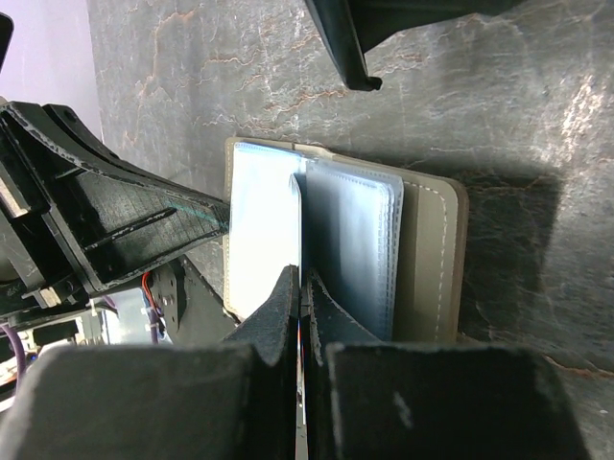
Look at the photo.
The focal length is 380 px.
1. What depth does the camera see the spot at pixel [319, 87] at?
14.9 centimeters
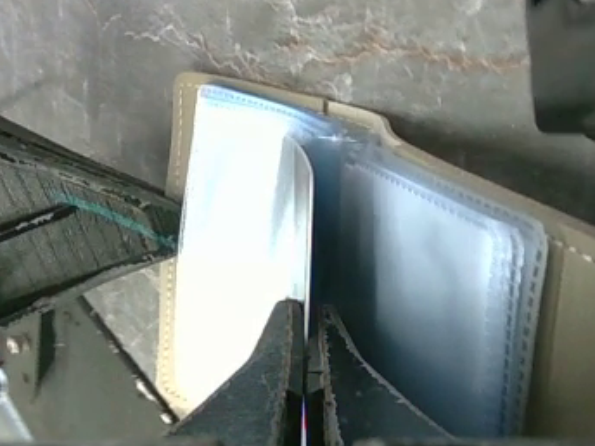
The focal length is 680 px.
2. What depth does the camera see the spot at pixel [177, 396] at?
23.8 centimeters
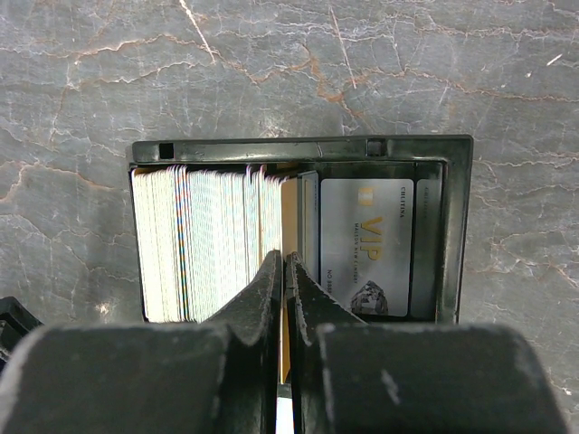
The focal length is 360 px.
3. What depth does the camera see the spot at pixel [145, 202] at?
18.7 centimeters
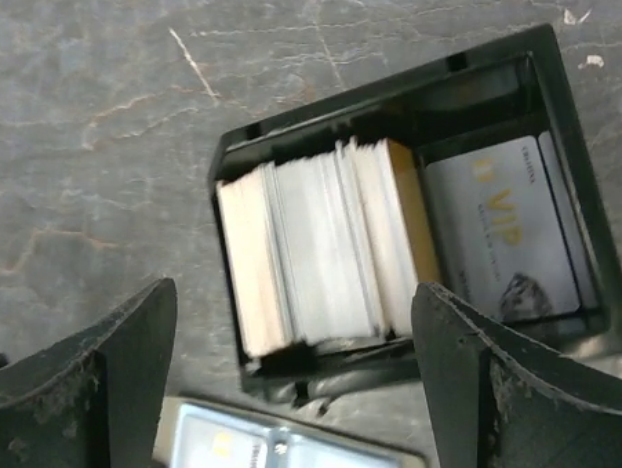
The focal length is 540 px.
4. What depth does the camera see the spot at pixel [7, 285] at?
39.8 centimeters
